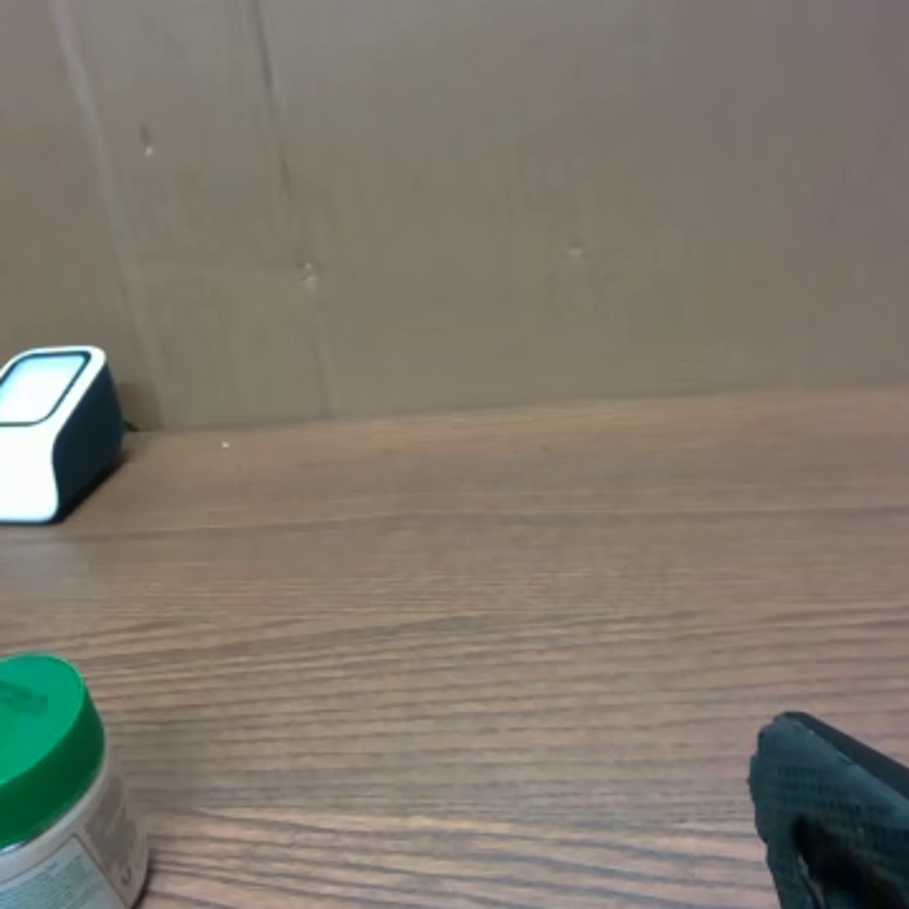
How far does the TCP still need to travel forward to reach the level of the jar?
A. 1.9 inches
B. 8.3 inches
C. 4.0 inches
C.
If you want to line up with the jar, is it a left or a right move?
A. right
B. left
B.
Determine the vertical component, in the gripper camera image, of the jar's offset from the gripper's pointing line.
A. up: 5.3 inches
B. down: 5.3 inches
B.
